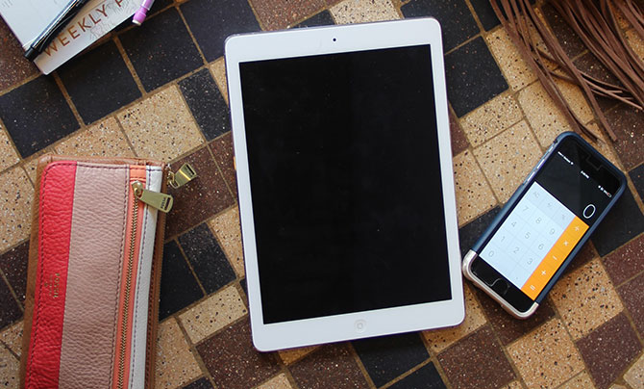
the spot at pixel (x=630, y=70) observed depth (cm):
55
the gold metal tag at (x=153, y=197) observed depth (cm):
51
the phone case at (x=508, y=209) observed depth (cm):
55
the smartphone observed depth (cm):
55
the tablet observed depth (cm):
53
